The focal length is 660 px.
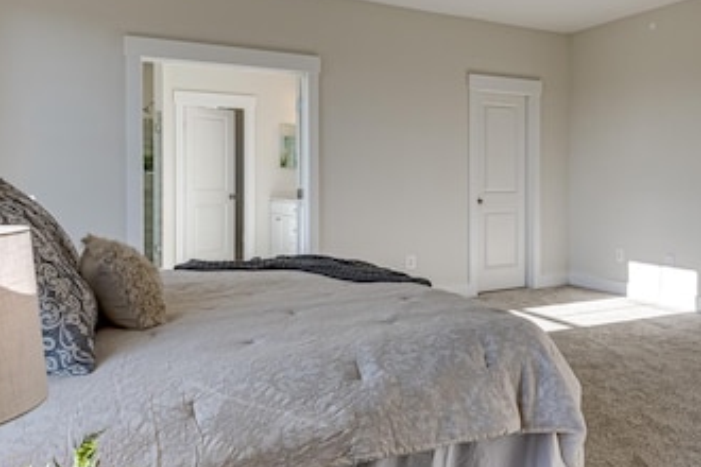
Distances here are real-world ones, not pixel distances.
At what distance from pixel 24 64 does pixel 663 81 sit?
472 cm

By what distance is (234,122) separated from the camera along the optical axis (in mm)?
7294

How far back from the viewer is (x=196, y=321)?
2171mm

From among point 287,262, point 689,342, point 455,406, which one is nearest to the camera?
point 455,406

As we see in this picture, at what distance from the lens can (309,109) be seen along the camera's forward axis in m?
5.08

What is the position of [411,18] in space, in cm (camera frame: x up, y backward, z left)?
(185, -549, -53)

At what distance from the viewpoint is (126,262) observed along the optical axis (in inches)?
85.7

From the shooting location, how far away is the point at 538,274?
630cm

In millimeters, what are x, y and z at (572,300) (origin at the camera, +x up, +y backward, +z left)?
(-598, -5661, -1986)

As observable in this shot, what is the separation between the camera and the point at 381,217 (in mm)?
5453

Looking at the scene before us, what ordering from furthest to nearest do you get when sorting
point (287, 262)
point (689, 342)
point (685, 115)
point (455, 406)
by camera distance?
point (685, 115), point (689, 342), point (287, 262), point (455, 406)

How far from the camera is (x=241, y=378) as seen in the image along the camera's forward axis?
1743mm

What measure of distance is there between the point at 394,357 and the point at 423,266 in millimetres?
3845

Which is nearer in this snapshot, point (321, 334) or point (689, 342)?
point (321, 334)

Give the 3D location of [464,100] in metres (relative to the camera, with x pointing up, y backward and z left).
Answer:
(1.20, -5.76, -1.04)

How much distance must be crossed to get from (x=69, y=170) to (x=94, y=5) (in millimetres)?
1073

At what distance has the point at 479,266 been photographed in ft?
19.7

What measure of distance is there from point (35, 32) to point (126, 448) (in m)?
3.52

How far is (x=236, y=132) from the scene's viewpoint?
732 cm

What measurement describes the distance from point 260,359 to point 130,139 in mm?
3097

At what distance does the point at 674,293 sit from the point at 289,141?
4183 mm

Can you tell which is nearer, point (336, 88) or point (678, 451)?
point (678, 451)
